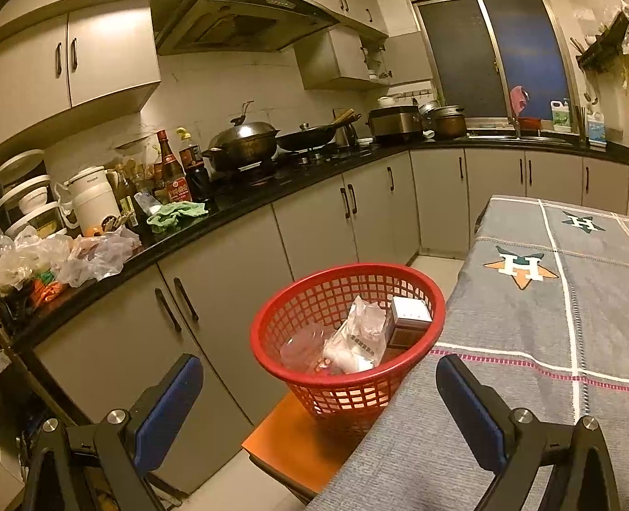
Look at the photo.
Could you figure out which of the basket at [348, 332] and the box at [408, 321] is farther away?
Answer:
the basket
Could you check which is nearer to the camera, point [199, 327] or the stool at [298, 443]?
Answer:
the stool at [298, 443]
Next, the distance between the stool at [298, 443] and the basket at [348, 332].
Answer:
approx. 173 mm
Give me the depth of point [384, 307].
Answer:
approx. 363 mm
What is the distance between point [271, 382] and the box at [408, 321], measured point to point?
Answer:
approx. 813 mm
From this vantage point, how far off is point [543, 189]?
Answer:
approx. 1104 mm
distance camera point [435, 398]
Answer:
approx. 165 mm
